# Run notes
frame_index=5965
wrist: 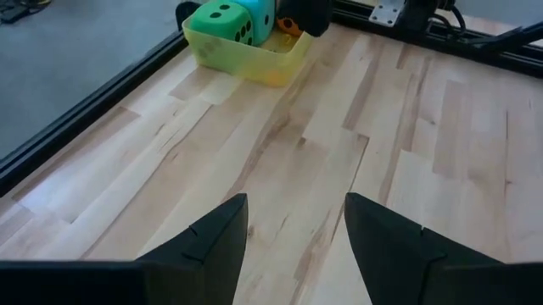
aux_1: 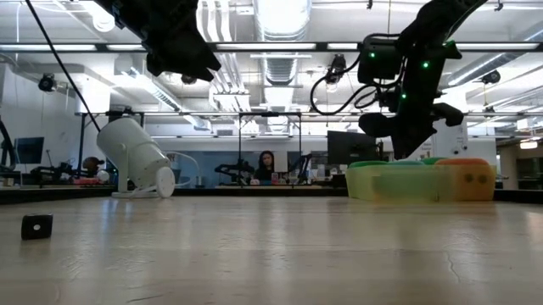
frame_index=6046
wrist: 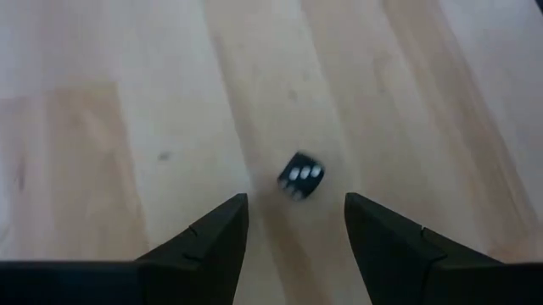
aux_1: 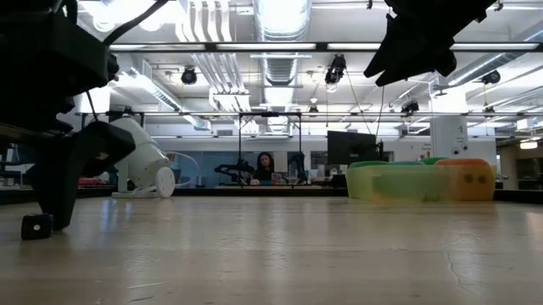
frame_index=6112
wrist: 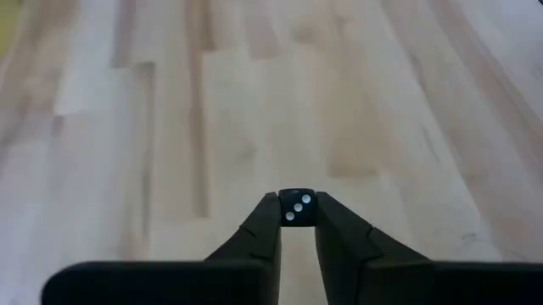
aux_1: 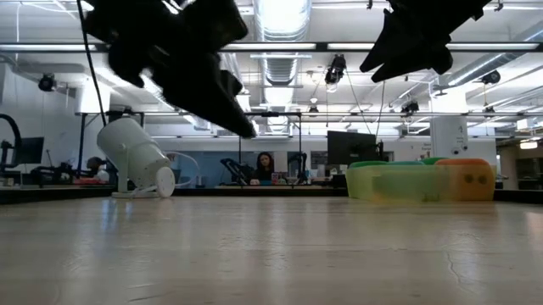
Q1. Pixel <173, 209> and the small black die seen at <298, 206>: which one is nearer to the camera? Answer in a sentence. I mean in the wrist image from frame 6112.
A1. Of pixel <173, 209> and the small black die seen at <298, 206>, the one in front from the camera's view is the small black die seen at <298, 206>.

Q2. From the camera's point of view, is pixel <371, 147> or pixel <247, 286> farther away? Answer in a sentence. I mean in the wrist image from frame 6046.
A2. When pixel <247, 286> and pixel <371, 147> are compared by camera distance, the farther is pixel <371, 147>.

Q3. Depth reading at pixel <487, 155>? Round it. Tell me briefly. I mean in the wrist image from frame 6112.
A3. The camera sees pixel <487, 155> at a depth of 0.19 metres.

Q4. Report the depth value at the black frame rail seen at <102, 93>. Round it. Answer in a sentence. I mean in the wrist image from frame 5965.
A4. The black frame rail seen at <102, 93> appears at a camera distance of 0.40 metres.

